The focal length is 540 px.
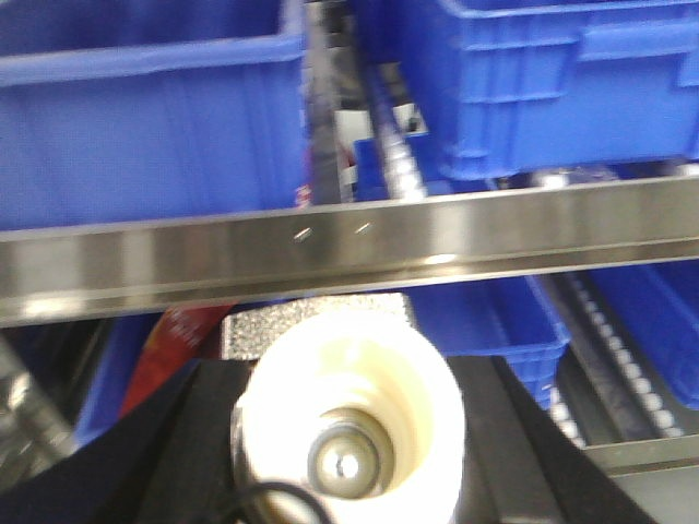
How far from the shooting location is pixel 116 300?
50.8 centimetres

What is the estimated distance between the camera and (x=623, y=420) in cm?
90.7

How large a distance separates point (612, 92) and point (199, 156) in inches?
14.90

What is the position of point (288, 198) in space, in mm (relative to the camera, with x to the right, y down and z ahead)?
(-44, -36, 503)

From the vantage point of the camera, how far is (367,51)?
35.41 inches

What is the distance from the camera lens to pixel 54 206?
0.48 meters

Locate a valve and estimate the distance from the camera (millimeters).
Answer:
(347, 407), 105 millimeters

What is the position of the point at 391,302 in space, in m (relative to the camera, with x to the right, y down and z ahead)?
(0.014, 0.017, 0.135)

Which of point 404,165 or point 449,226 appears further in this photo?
point 404,165

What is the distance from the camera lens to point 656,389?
3.058 ft

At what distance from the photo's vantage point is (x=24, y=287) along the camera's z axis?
0.50 metres

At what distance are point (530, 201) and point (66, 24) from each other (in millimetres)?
615

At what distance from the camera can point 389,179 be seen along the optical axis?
0.59m

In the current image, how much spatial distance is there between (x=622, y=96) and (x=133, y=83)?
1.409 feet

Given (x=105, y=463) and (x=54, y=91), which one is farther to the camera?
(x=54, y=91)

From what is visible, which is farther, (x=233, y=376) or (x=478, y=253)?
(x=478, y=253)

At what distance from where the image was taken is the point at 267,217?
47.4cm

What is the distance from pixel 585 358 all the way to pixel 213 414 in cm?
102.3
